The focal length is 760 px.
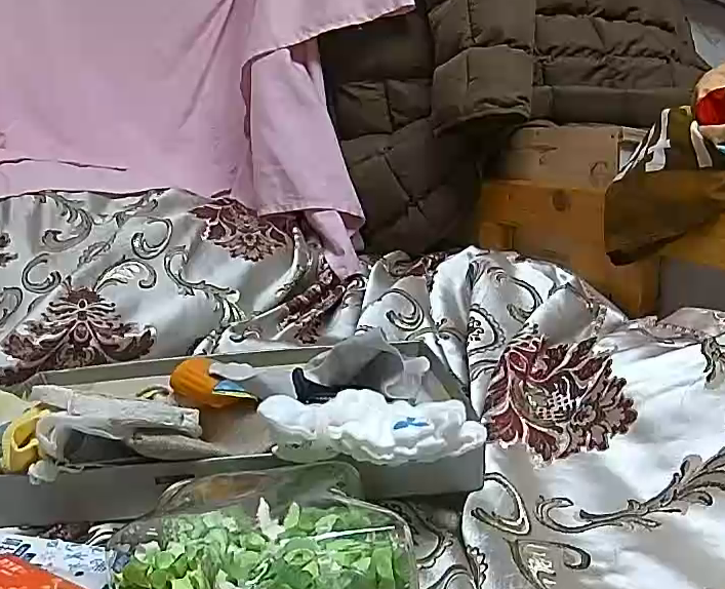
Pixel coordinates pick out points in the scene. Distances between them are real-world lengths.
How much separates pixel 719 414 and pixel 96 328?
58.1 centimetres

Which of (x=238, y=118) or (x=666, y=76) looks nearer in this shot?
(x=666, y=76)

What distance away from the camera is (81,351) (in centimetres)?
72.0

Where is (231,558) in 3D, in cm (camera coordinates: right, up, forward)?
(-5.9, -11.8, 32.5)

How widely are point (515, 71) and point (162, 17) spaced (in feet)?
2.159

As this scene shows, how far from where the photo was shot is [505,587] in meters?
0.344

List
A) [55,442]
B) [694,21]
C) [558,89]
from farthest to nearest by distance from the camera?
[694,21] → [558,89] → [55,442]

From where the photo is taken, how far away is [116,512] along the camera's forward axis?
0.431m

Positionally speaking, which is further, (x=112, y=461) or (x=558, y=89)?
(x=558, y=89)

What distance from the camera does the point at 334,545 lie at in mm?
318

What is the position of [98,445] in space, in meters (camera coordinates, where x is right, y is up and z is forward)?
(-0.157, -0.087, 0.428)

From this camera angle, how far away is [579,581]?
37.2 cm

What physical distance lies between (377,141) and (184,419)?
679 millimetres

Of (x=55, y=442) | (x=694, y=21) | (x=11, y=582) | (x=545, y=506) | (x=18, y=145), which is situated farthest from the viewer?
(x=694, y=21)

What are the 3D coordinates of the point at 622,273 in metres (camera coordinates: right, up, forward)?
(0.259, 0.030, 0.732)

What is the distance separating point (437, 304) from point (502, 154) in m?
0.291

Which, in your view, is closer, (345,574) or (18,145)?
(345,574)

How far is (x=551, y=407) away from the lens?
0.543 meters

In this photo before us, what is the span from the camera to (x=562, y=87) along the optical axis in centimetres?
95.6

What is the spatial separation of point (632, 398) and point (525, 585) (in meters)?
0.193

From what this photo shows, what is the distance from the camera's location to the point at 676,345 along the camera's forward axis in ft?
1.654

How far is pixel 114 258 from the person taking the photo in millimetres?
827

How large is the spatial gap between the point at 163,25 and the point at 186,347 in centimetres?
71.1
